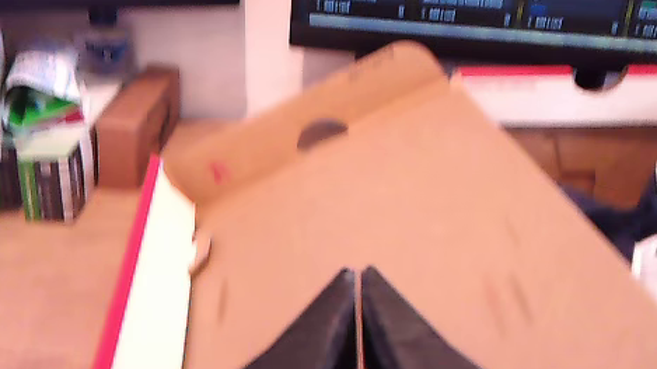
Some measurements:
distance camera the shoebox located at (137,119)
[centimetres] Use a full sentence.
In this image, the depth of the shoebox located at (137,119) is roughly 49.5 centimeters.
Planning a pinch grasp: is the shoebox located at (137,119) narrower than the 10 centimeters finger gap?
yes
